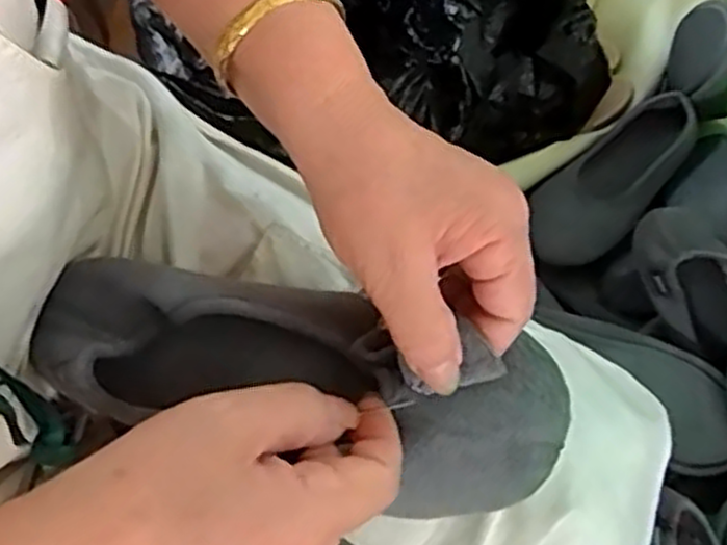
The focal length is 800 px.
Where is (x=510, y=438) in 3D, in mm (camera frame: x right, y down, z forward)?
(58, 65, 318)

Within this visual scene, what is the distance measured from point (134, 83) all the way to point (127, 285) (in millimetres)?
142

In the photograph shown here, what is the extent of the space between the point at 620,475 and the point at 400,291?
172 millimetres

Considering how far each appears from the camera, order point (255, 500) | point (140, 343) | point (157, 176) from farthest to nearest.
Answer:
point (157, 176) > point (140, 343) > point (255, 500)

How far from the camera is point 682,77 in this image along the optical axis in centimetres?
81.6

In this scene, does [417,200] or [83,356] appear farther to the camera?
[83,356]

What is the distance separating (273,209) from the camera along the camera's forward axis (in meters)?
0.417

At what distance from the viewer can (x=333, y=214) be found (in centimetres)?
29.4

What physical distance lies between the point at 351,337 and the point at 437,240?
79mm

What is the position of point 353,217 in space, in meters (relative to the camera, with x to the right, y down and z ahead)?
(-0.003, -0.020, 0.289)

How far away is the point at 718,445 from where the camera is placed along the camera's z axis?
685 mm

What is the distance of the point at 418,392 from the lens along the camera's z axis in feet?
1.079

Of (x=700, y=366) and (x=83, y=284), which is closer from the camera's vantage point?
(x=83, y=284)

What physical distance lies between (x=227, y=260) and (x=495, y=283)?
0.155 meters

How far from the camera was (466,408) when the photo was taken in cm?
32.4

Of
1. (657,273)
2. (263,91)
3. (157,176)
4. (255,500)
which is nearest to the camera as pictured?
(255,500)

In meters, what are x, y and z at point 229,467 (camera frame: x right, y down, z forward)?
(-0.044, 0.065, 0.272)

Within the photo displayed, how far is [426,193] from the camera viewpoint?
0.290 m

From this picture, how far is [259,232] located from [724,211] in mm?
581

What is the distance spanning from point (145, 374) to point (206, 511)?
0.115 m

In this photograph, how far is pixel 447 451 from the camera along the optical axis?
0.323 metres

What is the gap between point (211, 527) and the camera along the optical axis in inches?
10.30
